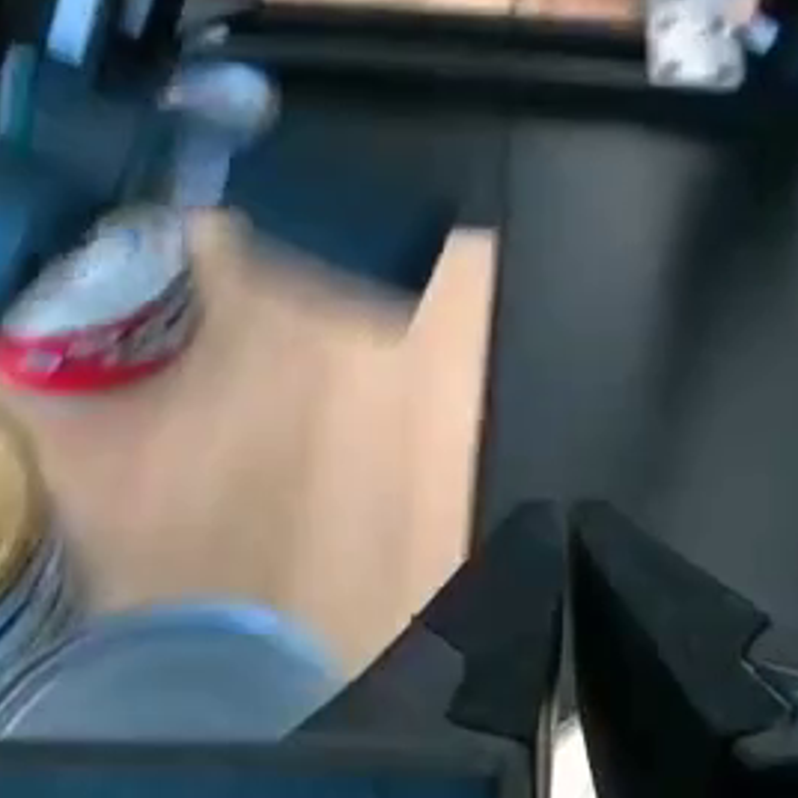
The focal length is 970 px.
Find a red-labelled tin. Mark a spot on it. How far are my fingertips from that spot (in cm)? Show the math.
Where the fingertips would meet: pixel (565, 538), depth: about 11.0 cm
Red-labelled tin: pixel (99, 326), depth: about 31.8 cm
Ahead = object depth - fingertip depth = 31.8 - 11.0 = 20.8 cm
Right of the fingertips: about -13.4 cm
Down from the fingertips: about -3.3 cm
Total distance = sqrt(ahead^2 + right^2 + down^2) = sqrt(20.8^2 + (-13.4)^2 + (-3.3)^2) = 25.0 cm
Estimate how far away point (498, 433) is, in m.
0.384
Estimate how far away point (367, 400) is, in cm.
33.8
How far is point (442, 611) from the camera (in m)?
0.076
